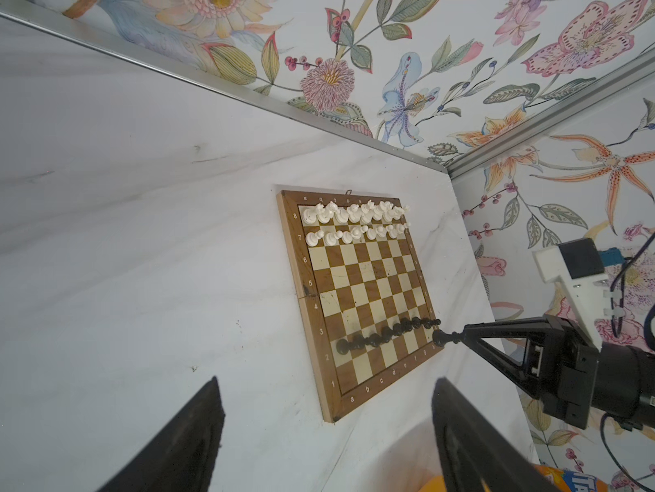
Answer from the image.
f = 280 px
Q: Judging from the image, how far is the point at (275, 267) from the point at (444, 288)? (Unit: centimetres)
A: 35.1 centimeters.
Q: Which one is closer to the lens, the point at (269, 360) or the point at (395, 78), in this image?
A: The point at (269, 360).
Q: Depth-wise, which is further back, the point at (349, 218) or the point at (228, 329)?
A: The point at (349, 218).
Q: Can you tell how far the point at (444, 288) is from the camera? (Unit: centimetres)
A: 51.8 centimeters.
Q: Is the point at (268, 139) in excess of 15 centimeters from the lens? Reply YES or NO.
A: YES.
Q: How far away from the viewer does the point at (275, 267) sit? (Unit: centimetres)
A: 30.9 centimeters.
